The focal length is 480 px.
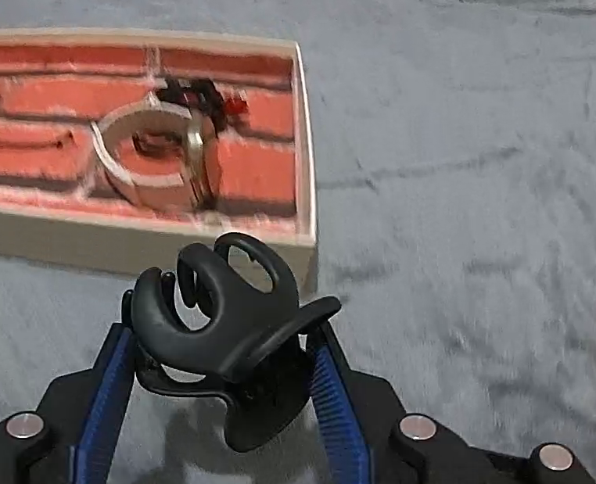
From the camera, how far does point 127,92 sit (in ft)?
1.107

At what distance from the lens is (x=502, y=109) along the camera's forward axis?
39.0 cm

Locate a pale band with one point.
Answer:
(153,165)

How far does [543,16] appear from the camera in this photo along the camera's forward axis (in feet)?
1.735

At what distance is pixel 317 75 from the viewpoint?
1.343 ft

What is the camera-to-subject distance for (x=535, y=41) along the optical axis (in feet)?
1.612

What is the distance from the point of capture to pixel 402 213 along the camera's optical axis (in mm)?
272

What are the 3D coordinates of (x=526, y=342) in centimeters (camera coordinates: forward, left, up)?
(20.7, -10.9, -4.8)

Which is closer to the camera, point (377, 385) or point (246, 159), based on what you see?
point (377, 385)

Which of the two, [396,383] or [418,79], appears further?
[418,79]

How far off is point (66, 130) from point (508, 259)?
0.283 meters

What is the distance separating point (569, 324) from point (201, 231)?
18.7 centimetres

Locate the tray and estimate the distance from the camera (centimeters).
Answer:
(28, 220), 18.1 centimeters

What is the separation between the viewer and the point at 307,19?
0.534 m

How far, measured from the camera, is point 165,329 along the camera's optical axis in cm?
10.5

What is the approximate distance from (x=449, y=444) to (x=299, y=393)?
51mm

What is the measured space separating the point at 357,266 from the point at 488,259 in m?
0.075

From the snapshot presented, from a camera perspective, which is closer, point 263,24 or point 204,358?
point 204,358

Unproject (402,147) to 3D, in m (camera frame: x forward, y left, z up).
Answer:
(0.329, -0.074, 0.065)
